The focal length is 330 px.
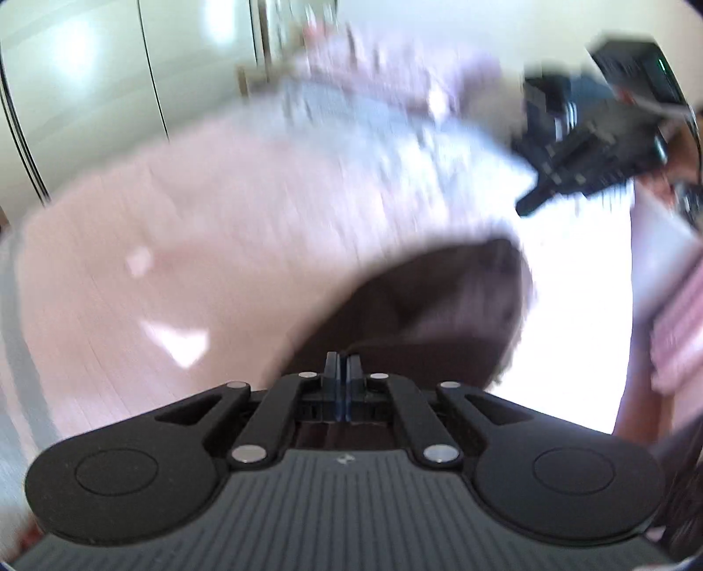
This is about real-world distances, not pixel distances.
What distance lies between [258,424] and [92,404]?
43.1 cm

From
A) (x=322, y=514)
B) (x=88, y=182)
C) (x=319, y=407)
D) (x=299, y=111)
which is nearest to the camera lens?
(x=322, y=514)

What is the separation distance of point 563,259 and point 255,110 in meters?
1.167

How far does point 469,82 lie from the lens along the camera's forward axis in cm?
94.8

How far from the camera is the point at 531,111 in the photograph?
78.4cm

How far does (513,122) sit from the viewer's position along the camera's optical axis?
3.090 feet

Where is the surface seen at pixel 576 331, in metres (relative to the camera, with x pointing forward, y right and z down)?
(0.404, 0.343, 0.066)

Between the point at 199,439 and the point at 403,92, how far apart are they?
1246 mm

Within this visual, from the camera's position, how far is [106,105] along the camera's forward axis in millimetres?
1249

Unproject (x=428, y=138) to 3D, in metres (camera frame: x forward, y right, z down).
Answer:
(0.885, 0.235, -0.451)

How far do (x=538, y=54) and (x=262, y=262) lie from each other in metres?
1.610

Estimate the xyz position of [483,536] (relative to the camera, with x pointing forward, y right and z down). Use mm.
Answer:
(37, 21, 40)

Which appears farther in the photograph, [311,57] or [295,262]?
[311,57]

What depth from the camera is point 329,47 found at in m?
1.127

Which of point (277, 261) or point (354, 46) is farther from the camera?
point (354, 46)

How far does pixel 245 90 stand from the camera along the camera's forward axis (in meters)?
1.908

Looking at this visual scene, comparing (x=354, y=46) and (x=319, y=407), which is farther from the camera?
(x=354, y=46)

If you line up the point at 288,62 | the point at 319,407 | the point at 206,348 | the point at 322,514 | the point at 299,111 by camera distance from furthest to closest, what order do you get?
1. the point at 288,62
2. the point at 299,111
3. the point at 206,348
4. the point at 319,407
5. the point at 322,514

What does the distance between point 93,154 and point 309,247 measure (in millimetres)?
1766

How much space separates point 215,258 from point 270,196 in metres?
0.205

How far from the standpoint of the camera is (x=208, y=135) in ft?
3.104

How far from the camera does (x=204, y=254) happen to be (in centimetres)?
52.2

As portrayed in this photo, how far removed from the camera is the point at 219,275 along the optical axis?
49.0 centimetres
